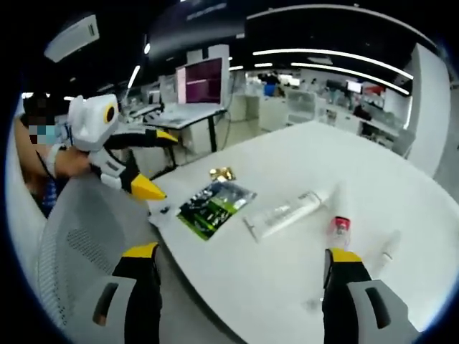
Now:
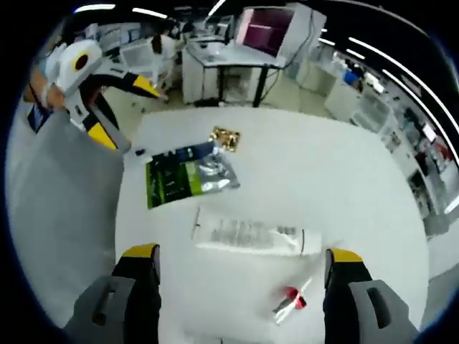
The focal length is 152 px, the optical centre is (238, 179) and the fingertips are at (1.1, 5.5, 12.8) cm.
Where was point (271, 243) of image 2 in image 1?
[302, 205]
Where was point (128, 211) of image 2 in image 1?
[188, 253]
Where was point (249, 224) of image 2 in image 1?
[281, 206]
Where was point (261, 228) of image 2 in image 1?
[290, 203]
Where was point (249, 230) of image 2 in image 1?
[284, 207]
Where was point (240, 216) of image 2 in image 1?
[272, 208]
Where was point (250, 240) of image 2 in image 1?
[290, 211]
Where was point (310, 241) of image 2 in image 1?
[320, 192]
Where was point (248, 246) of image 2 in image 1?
[292, 215]
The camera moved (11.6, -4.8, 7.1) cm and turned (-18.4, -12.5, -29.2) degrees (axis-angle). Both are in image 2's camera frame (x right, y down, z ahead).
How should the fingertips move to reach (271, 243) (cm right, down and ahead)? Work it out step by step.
In image 1: (302, 205)
Lens distortion: small
Without the rotation = (302, 205) rotated by (18.4, 12.5, 29.2) degrees = (330, 197)
Shift in x = 330 − 271 = 59 px
Pixels from centre = 330 − 238 = 92 px
Depth = (focal length × move right − pixels from centre × move ahead) / shift = (152 × 11.6 − 92 × 7.1) / 59 = (1763.2 − 653.2) / 59 = 1110 / 59 = 18.8 cm
Right of the camera ≈ 4.3 cm
Down from the camera ≈ 8.6 cm
From the fingertips = (right, down, depth) − fingertips = (4.3, 8.6, 18.8) − (1.1, 5.5, 12.8) = (3.2, 3.1, 6.0) cm
Is that point where the fingertips would close? no
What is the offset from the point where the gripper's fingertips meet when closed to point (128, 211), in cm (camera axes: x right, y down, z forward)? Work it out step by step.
In image 1: (188, 253)
Lens distortion: too large to triangulate
Estimated depth ≈ 19.7 cm
Right of the camera ≈ -18.0 cm
Down from the camera ≈ 5.3 cm
From the fingertips = (right, down, depth) − fingertips = (-18.0, 5.3, 19.7) − (1.1, 5.5, 12.8) = (-19.1, -0.2, 6.9) cm
Is that point where the fingertips would close? no
